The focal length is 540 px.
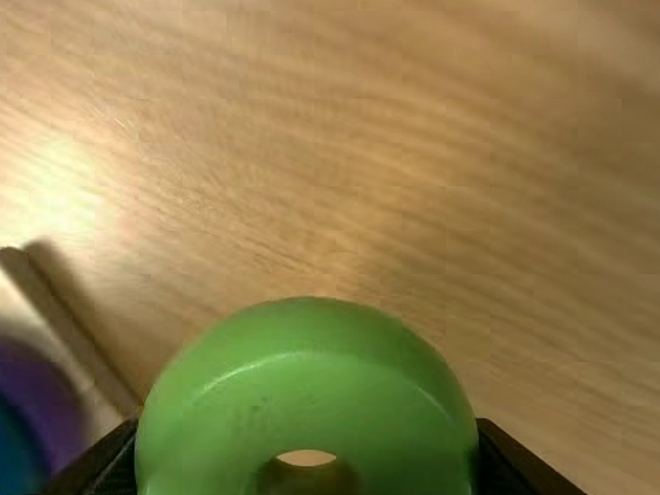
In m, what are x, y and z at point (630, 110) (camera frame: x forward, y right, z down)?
(0.177, 0.098, -0.045)

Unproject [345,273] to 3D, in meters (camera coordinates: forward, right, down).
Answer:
(0.177, 0.005, 0.009)

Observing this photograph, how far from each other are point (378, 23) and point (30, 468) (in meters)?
0.160

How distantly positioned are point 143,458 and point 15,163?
130mm

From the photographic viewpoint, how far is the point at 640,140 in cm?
17.8

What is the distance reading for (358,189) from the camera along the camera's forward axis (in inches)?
6.86

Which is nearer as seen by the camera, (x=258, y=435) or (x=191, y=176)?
(x=258, y=435)

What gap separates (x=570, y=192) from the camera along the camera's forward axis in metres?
0.179

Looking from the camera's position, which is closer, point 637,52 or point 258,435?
point 258,435

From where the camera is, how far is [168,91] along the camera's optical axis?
167mm

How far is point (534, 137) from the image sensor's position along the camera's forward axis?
0.577ft

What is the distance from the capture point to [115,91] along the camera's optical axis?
0.166 meters

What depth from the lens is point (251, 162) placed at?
17.1 cm

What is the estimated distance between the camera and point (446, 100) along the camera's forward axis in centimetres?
17.3

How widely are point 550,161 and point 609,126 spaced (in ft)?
0.072

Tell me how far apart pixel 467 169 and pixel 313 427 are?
0.405 ft

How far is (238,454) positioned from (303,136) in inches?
4.61

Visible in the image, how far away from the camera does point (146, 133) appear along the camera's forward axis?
0.168 meters

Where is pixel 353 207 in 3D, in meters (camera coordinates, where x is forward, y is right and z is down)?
(0.175, 0.007, -0.013)

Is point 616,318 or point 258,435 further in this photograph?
point 616,318
